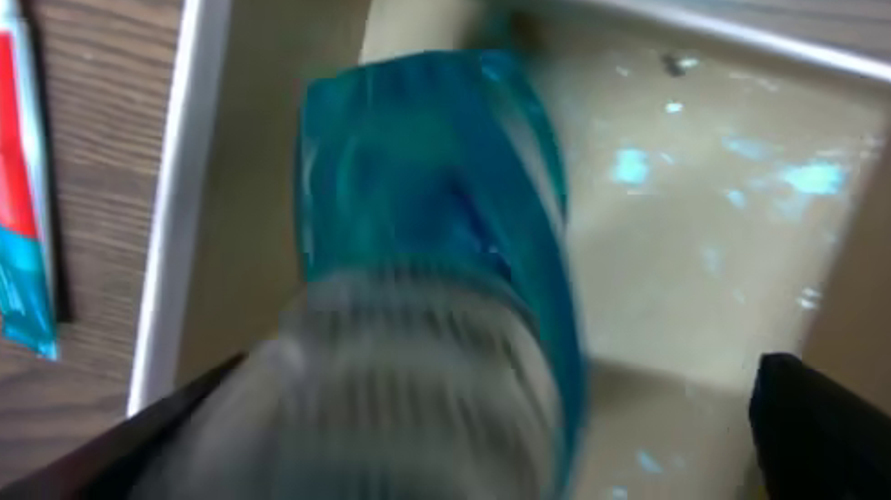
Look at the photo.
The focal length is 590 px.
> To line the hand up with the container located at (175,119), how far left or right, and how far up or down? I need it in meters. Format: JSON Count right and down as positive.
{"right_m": -0.063, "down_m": -0.034}
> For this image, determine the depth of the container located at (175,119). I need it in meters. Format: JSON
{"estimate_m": 0.112}
